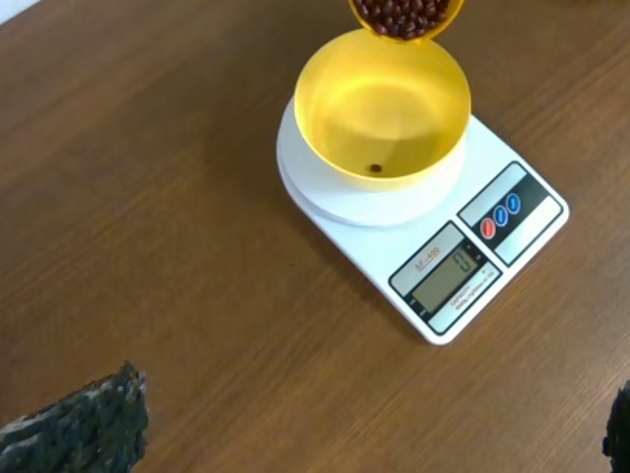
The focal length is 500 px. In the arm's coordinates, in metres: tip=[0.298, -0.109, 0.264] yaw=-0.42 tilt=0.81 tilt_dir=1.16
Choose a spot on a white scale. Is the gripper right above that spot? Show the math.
White scale: at (440, 237)
Spot straight below the gripper: (388, 414)
Error right in the image ≈ 0.038 m
Error up in the image ≈ 0.124 m
Image right, in the arm's axes = (cos(yaw), sin(yaw)) = (cos(-0.42), sin(-0.42)) = (0.913, -0.408)
Image up, in the arm's axes = (-sin(yaw), cos(yaw)) = (0.408, 0.913)
Move = error right × image right + error up × image up = 0.038 × (0.913, -0.408) + 0.124 × (0.408, 0.913) = (0.085, 0.098) m
New position = tip + move = (0.298, -0.109) + (0.085, 0.098) = (0.383, -0.011) m
Distance to move = √(0.085² + 0.098²) = 0.130 m
Lined up (within 0.02 m)? 0.130 ≥ 0.02, so no
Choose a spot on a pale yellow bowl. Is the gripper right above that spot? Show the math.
Pale yellow bowl: at (382, 90)
Spot straight below the gripper: (388, 414)
Error right in the image ≈ -0.006 m
Error up in the image ≈ 0.235 m
Image right, in the arm's axes = (cos(yaw), sin(yaw)) = (cos(-0.42), sin(-0.42)) = (0.913, -0.408)
Image up, in the arm's axes = (-sin(yaw), cos(yaw)) = (0.408, 0.913)
Move = error right × image right + error up × image up = -0.006 × (0.913, -0.408) + 0.235 × (0.408, 0.913) = (0.090, 0.217) m
New position = tip + move = (0.298, -0.109) + (0.090, 0.217) = (0.388, 0.108) m
Distance to move = √(0.090² + 0.217²) = 0.235 m
Lined up (within 0.02 m)? 0.235 ≥ 0.02, so no
